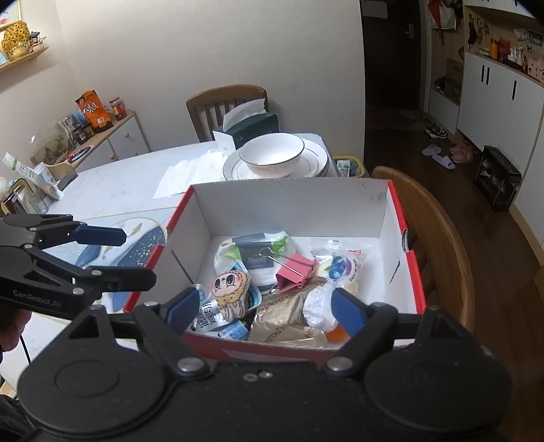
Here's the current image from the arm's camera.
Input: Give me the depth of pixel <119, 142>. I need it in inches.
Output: 45.1 inches
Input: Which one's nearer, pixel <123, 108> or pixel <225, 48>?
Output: Pixel <225, 48>
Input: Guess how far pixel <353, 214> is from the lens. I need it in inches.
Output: 13.7 inches
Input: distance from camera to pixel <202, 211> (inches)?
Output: 15.5 inches
